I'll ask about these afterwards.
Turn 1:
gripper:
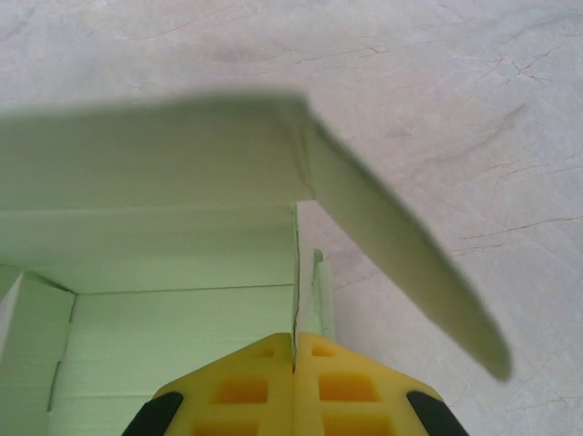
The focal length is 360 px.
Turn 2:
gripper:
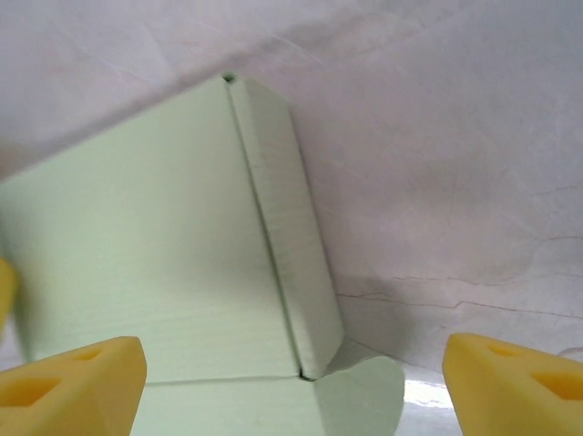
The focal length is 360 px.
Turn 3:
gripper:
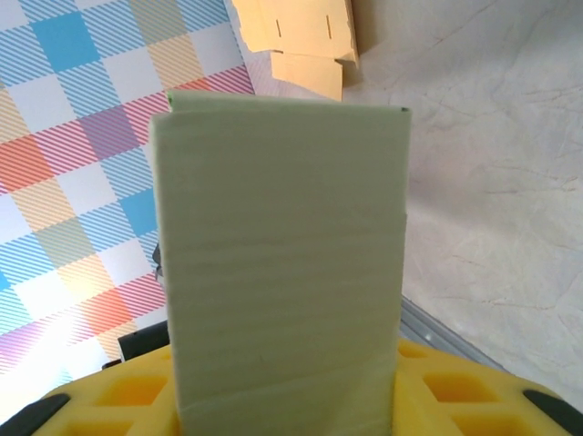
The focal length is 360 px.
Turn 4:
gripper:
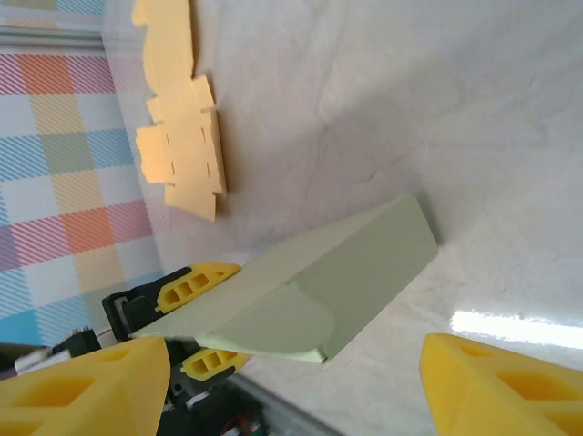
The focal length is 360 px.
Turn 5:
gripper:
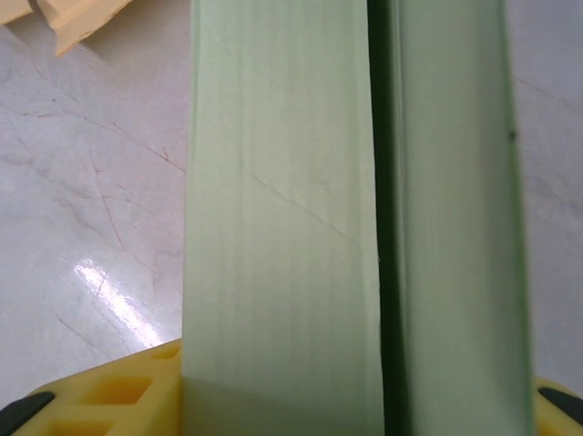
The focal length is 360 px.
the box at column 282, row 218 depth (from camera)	2.6 inches
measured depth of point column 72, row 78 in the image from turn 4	31.3 inches
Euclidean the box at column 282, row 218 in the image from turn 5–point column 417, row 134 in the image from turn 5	1.1 inches
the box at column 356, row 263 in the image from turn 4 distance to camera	6.5 inches
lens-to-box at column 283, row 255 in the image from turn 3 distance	2.4 inches
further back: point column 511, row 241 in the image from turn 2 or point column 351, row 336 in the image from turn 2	Point column 351, row 336 in the image from turn 2
